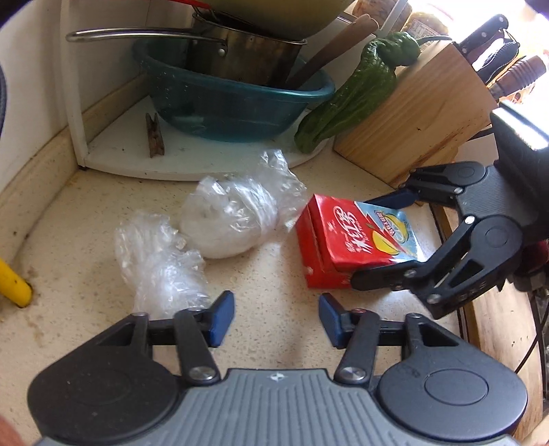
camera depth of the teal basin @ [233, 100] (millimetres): 184
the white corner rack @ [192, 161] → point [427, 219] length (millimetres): 323
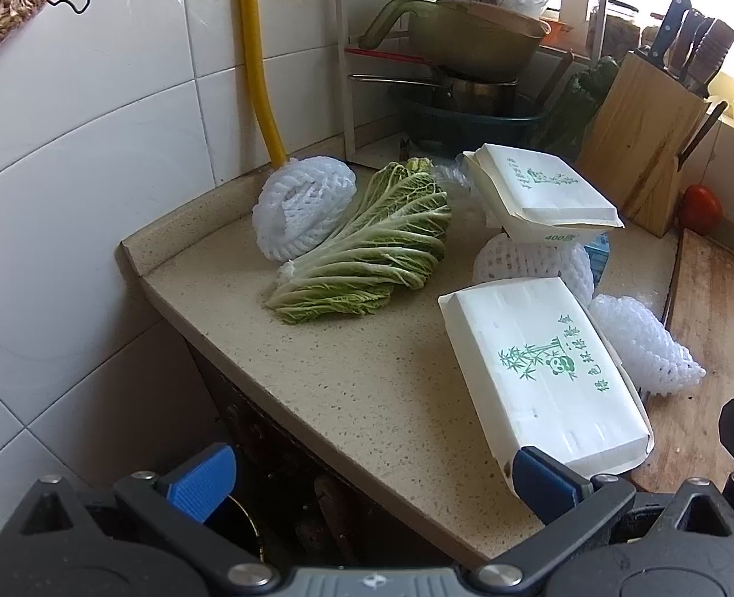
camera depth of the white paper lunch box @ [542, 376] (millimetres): 244
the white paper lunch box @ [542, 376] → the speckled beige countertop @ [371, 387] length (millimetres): 117
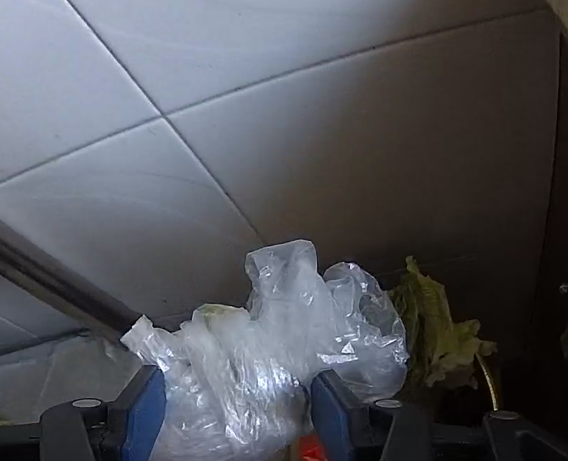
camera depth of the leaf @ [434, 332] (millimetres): 336
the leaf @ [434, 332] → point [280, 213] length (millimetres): 137
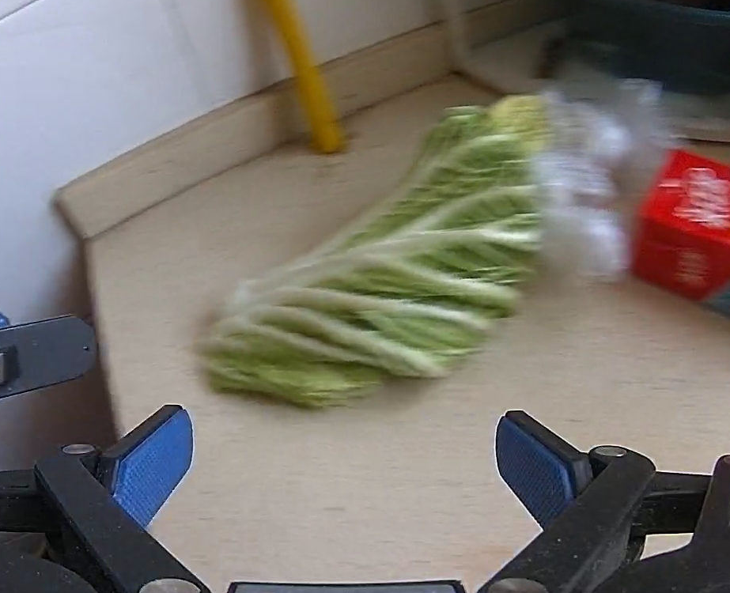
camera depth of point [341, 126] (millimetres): 424
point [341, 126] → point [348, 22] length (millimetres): 79
